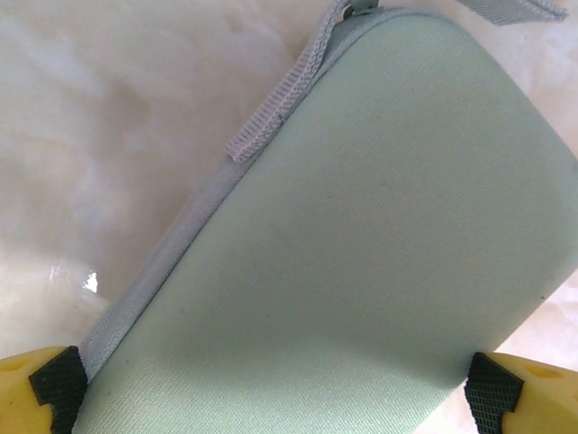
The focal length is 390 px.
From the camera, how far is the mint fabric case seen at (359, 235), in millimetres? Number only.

92

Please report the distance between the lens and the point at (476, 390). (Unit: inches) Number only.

3.6

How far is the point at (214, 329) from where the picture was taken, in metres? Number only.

0.089

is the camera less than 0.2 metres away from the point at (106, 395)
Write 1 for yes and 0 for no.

1

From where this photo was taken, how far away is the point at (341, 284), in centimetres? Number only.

9.3

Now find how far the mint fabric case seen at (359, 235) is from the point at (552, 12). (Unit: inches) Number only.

3.2

